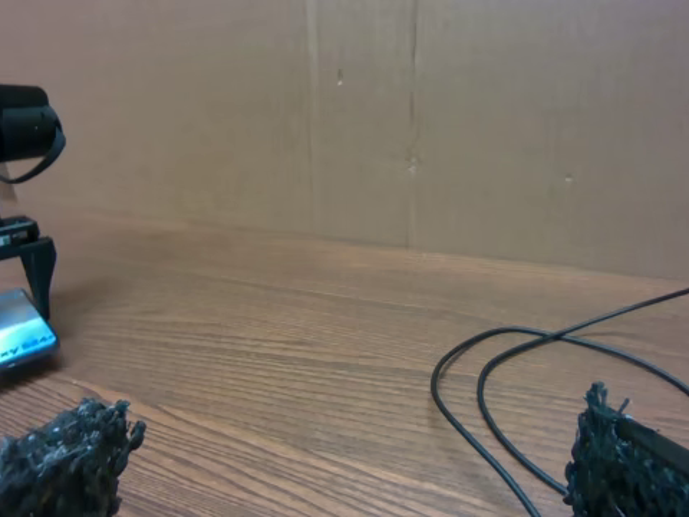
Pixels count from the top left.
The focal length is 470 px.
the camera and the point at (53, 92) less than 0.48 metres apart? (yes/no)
No

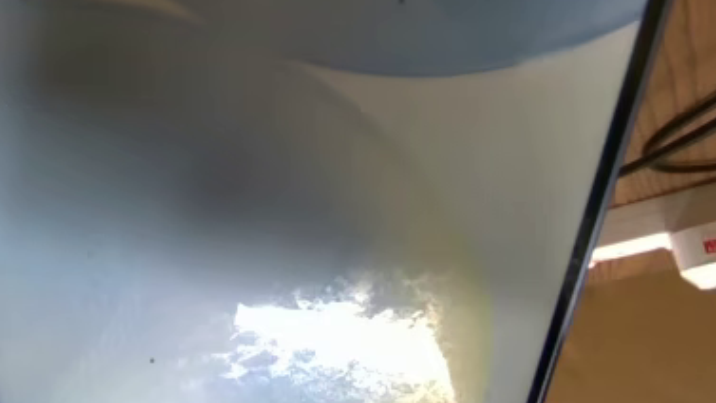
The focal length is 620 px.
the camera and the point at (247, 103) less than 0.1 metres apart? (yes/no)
Yes

